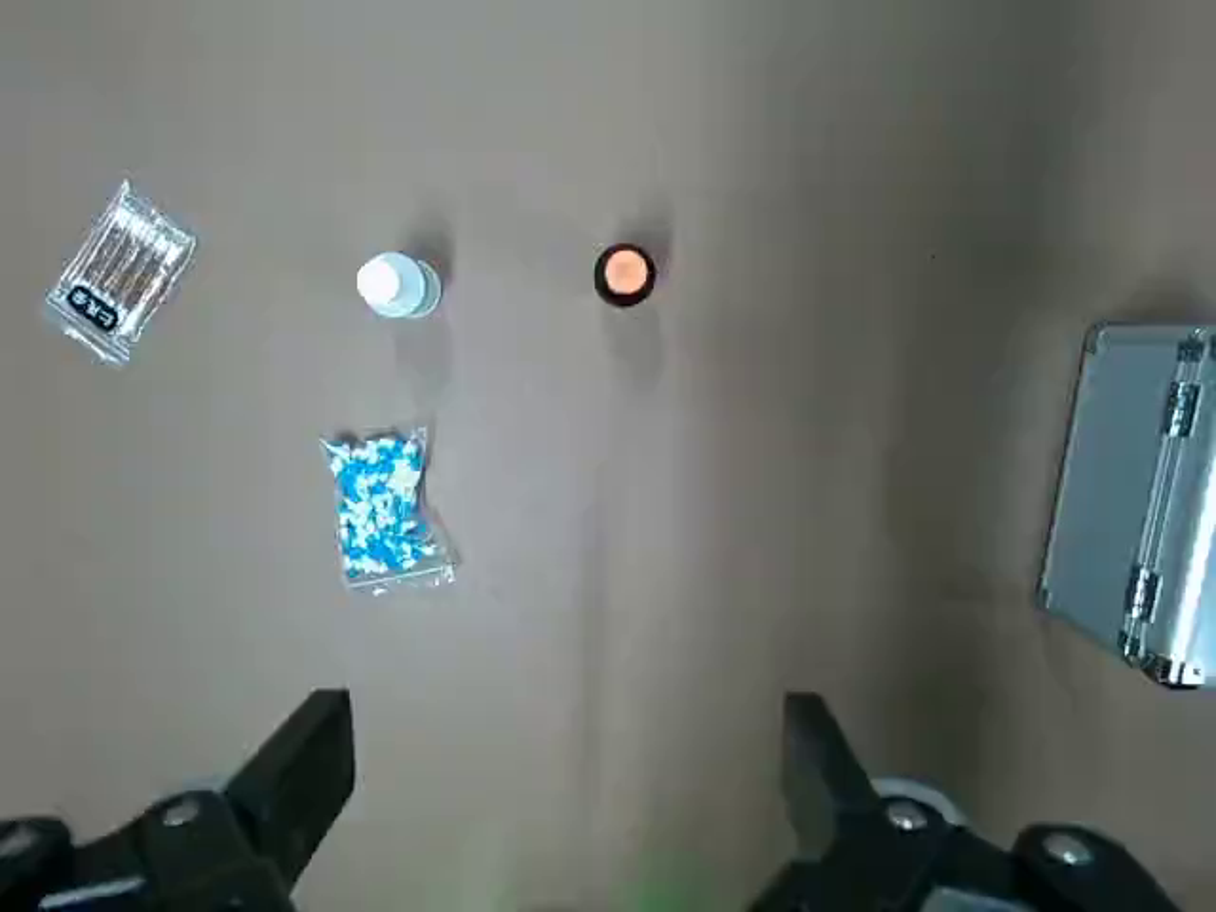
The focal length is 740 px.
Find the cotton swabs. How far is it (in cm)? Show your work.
Position in the image: (116, 266)
Edge pixels: (77, 341), (162, 216)
Span in pixels = sqrt((162 - 77)**2 + (341 - 216)**2) = 151 px
Physical span ~ 12.7 cm
Depth = focal length * physical span / span in pixels = 740 * 12.7 / 151 = 62.2 cm
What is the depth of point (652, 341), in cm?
60.4
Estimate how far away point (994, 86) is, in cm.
57.1
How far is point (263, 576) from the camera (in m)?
0.64
